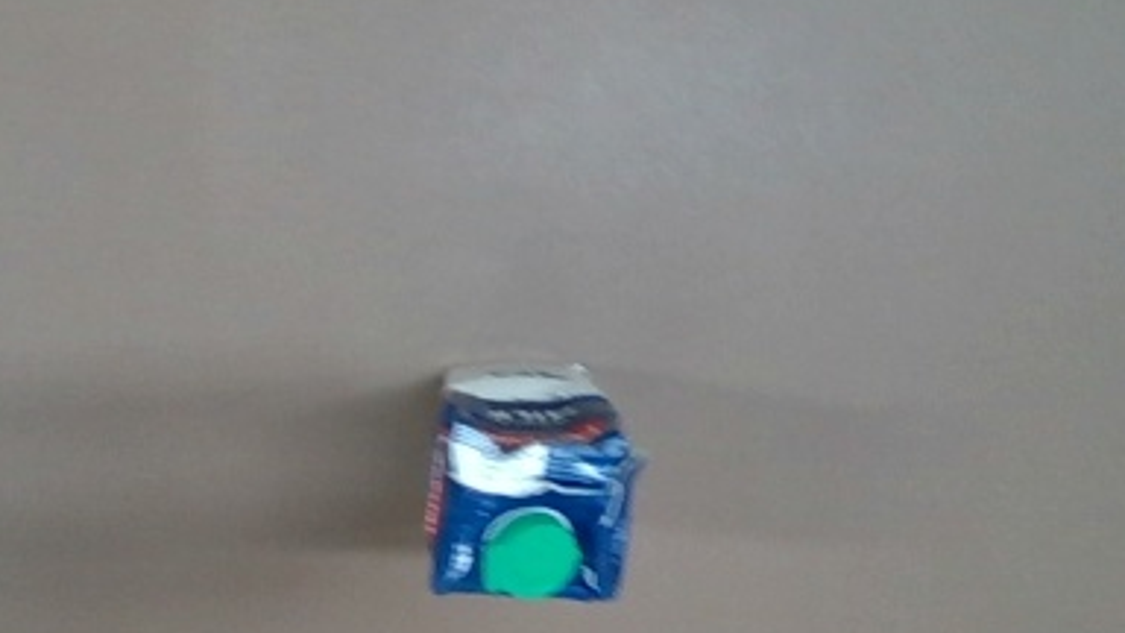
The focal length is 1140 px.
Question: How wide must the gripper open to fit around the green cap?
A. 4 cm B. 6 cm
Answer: A.

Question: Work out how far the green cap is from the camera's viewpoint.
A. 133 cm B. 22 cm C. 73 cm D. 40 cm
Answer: D.

